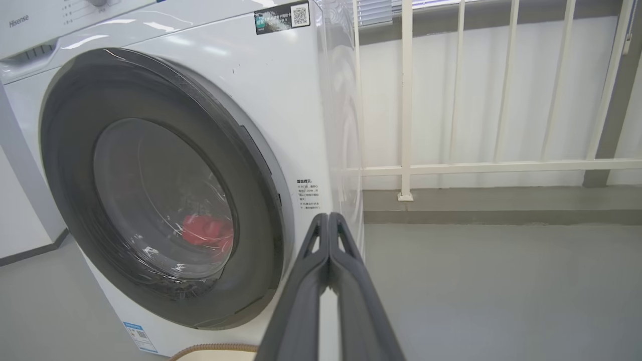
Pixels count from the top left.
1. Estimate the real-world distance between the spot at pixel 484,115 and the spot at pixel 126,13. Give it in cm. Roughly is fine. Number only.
133
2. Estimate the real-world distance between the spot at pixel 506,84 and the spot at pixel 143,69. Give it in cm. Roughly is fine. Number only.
131
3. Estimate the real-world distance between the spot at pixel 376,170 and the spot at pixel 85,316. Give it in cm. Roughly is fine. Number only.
137
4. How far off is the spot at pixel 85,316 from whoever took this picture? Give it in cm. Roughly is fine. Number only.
87
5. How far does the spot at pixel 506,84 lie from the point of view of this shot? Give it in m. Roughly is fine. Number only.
1.04
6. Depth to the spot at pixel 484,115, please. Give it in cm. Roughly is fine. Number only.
114
